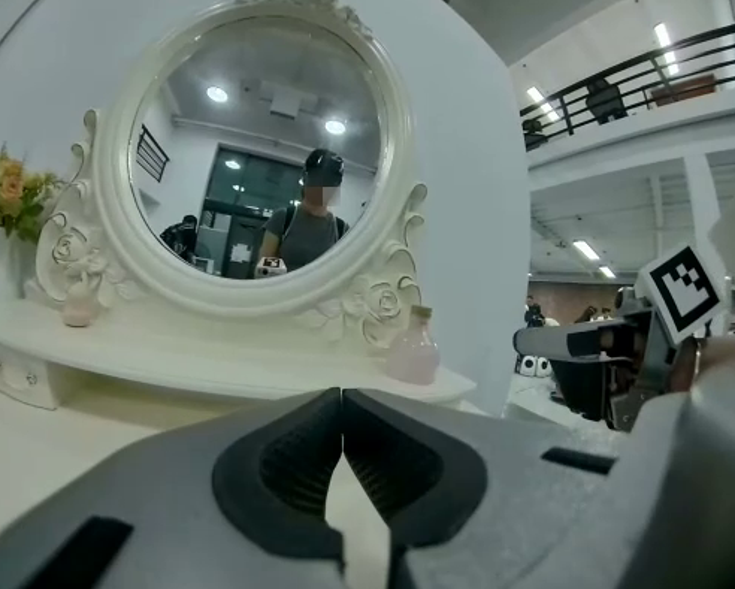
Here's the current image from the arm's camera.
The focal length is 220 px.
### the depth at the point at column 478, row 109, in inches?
21 in.

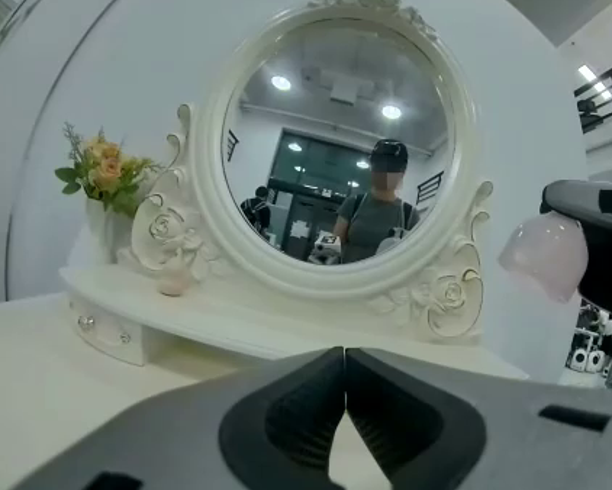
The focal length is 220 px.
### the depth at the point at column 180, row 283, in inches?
13 in.

